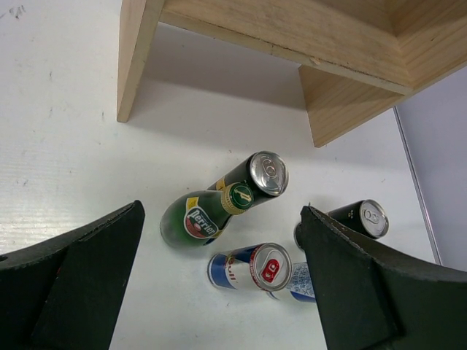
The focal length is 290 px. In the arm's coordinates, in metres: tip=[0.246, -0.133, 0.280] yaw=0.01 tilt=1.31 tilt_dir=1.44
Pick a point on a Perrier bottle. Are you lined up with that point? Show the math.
Perrier bottle: pixel (197, 218)
Where the gripper would land if it went straight down: (129, 259)
Offset right in the picture ≈ 0.043 m
Offset up in the picture ≈ 0.035 m
Picture right, in the arm's axes = (cos(yaw), sin(yaw)) = (cos(0.01), sin(0.01)) = (1.000, 0.010)
Picture up, in the arm's axes = (-sin(yaw), cos(yaw)) = (-0.010, 1.000)
Move = offset right * picture right + offset up * picture up = 0.043 * (1.000, 0.010) + 0.035 * (-0.010, 1.000) = (0.043, 0.035) m
Goal = tip + move = (0.246, -0.133) + (0.043, 0.035) = (0.289, -0.098) m
Distance to move = sqrt(0.043^2 + 0.035^2) = 0.055 m
Lined up (within 0.02 m)? 0.055 >= 0.02, so no
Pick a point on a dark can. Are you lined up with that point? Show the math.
Dark can: pixel (363, 216)
Where the gripper would land if it went straight down: (129, 259)
Offset right in the picture ≈ 0.269 m
Offset up in the picture ≈ 0.059 m
Picture right, in the arm's axes = (cos(yaw), sin(yaw)) = (cos(0.01), sin(0.01)) = (1.000, 0.010)
Picture up, in the arm's axes = (-sin(yaw), cos(yaw)) = (-0.010, 1.000)
Move = offset right * picture right + offset up * picture up = 0.269 * (1.000, 0.010) + 0.059 * (-0.010, 1.000) = (0.268, 0.062) m
Goal = tip + move = (0.246, -0.133) + (0.268, 0.062) = (0.514, -0.071) m
Distance to move = sqrt(0.268^2 + 0.062^2) = 0.275 m
Lined up (within 0.02 m)? 0.275 >= 0.02, so no
